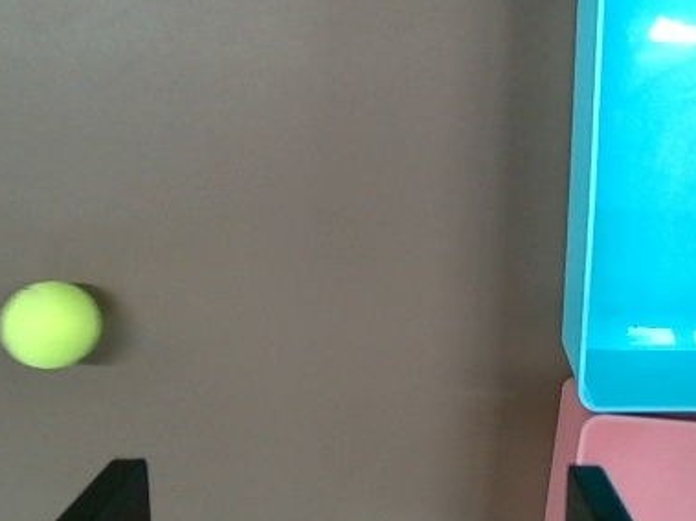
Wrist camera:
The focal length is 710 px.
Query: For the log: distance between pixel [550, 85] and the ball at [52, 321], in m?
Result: 0.384 m
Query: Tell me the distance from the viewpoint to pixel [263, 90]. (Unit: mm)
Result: 506 mm
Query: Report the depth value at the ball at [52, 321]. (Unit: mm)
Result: 501 mm
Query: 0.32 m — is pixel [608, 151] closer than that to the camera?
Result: No
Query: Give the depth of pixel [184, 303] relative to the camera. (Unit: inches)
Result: 21.6 in
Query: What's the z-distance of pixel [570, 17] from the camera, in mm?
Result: 488 mm
